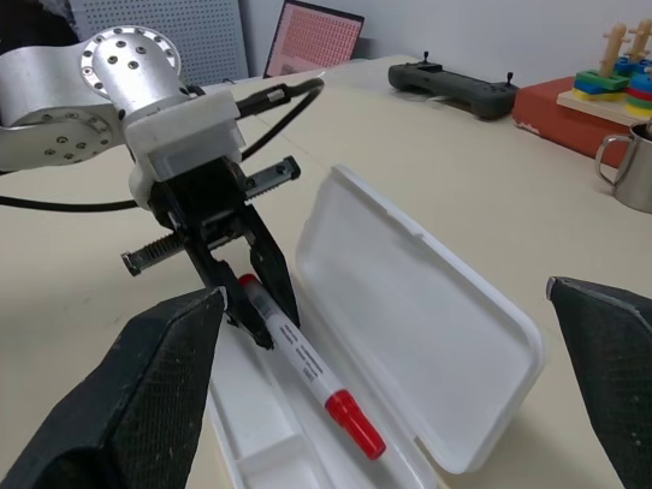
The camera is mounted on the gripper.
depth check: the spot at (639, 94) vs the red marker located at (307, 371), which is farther the spot at (639, 94)
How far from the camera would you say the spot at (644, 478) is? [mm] 70 millimetres
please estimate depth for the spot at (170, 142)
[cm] 24.0 centimetres
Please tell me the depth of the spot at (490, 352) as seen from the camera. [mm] 224 millimetres
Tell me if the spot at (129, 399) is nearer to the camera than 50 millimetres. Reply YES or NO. NO
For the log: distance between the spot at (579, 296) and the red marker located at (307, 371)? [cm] 19.5 centimetres
